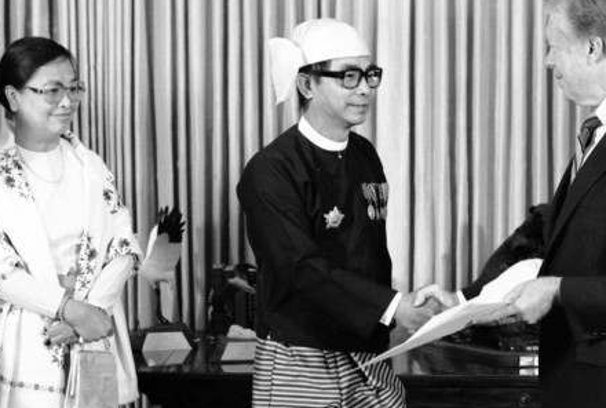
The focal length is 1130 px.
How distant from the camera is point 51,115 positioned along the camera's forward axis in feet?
9.15

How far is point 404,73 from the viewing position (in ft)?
12.3

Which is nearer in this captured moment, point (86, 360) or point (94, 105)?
point (86, 360)

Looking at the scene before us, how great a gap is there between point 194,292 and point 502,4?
140 centimetres

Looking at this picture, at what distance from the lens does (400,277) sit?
3.82m

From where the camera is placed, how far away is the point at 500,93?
3.77 m

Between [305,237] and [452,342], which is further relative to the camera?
[452,342]

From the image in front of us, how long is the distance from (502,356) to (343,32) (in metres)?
1.13

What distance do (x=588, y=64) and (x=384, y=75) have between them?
1.80 meters

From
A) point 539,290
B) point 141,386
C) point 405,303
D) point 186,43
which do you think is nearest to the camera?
point 539,290

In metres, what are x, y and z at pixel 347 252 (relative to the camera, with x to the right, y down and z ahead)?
(0.11, 0.12, 2.69)

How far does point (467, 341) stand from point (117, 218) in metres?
1.20

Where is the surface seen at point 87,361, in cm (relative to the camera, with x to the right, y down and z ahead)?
(-53, 39, 277)

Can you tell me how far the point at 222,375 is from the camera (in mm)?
3182

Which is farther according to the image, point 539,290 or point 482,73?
point 482,73

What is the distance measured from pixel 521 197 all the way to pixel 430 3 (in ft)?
2.33

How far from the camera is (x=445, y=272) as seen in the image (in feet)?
12.6

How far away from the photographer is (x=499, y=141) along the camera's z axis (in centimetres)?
378

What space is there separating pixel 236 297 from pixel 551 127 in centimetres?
120

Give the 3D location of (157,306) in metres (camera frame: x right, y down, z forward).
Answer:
(-0.49, 0.34, 3.78)

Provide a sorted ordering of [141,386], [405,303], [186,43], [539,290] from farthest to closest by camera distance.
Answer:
[186,43], [141,386], [405,303], [539,290]

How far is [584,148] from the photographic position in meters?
2.04

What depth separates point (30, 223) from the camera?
8.98 feet
